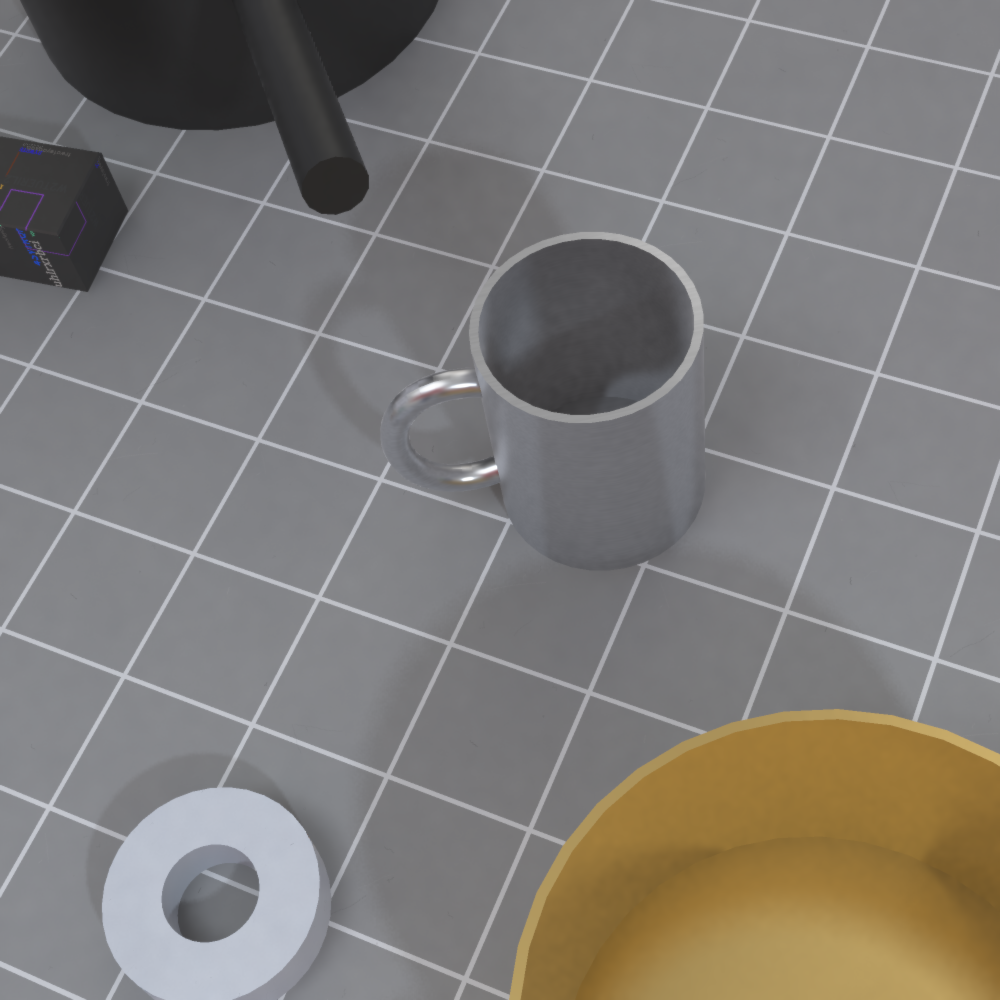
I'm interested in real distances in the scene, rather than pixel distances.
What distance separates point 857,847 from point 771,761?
0.232ft

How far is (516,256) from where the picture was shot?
1.827ft

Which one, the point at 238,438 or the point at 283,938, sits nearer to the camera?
the point at 283,938

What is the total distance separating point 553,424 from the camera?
0.525 m

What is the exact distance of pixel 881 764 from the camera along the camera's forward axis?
1.602ft

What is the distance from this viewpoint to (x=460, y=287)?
0.676 m

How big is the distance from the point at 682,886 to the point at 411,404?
0.178 metres

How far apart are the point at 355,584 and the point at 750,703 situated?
14.8 centimetres

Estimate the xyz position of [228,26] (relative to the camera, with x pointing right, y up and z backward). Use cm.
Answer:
(-10.9, 19.1, -68.1)

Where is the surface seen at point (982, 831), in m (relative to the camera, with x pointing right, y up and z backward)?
(0.141, -0.097, -0.493)

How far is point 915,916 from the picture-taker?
528 millimetres

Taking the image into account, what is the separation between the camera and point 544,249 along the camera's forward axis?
558mm

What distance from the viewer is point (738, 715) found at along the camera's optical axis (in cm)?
57.2

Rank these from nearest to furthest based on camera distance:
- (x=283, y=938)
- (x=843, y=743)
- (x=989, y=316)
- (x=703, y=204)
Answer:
(x=843, y=743), (x=283, y=938), (x=989, y=316), (x=703, y=204)

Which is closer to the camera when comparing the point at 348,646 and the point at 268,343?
the point at 348,646

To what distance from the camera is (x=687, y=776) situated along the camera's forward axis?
482mm

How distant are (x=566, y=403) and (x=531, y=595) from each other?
0.079 metres

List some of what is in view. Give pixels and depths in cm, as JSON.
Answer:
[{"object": "mug", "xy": [579, 359], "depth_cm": 61.6}]
